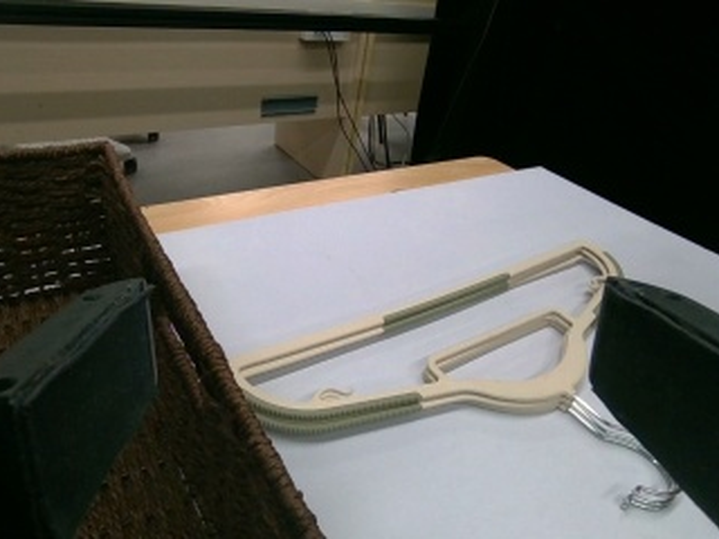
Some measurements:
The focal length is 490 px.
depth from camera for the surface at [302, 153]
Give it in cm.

207.9 centimetres.

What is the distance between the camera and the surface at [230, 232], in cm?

48.2 centimetres.

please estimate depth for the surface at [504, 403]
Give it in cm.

35.0 centimetres.

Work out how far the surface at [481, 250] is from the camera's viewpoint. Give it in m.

0.529 metres.

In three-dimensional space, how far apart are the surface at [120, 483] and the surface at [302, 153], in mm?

1931 millimetres.

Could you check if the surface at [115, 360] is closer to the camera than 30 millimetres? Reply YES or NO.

NO.

